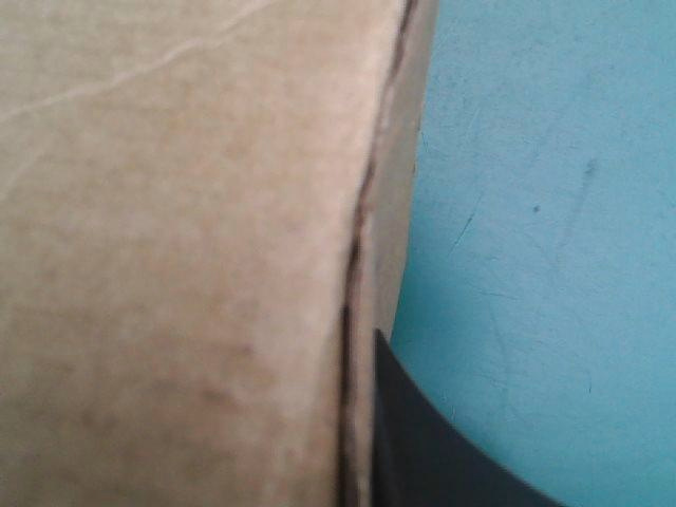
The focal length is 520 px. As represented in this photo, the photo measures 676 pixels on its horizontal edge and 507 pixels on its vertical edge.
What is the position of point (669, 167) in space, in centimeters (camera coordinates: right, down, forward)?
(18.4, -3.4, 29.3)

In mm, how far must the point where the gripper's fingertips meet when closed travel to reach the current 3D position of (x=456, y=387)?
205

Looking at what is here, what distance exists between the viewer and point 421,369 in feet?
1.014

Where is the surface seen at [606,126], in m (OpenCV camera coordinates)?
(0.153, -0.058, 0.298)

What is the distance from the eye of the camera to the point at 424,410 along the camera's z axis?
85 mm

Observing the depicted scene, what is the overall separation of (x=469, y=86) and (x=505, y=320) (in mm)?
139

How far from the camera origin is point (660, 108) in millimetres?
294

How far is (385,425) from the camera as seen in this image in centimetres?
8.0

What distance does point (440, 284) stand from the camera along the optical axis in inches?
12.18

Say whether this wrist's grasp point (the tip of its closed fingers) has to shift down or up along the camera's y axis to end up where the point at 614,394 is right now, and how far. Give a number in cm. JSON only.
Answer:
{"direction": "down", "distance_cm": 6.0}

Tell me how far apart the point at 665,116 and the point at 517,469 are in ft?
0.706

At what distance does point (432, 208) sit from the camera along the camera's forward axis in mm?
311

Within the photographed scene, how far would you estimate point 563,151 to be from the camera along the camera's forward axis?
302 millimetres

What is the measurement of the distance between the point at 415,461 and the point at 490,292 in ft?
0.813

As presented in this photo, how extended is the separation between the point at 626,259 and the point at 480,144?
10.4 centimetres

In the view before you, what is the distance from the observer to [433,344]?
30.9 centimetres

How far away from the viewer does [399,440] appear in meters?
0.075

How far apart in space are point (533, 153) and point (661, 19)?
3.98 inches

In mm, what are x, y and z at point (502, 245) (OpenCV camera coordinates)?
(96, 10, 305)

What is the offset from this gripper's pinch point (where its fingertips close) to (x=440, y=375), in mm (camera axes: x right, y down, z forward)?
(60, 54, 185)

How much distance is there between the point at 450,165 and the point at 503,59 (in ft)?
0.224
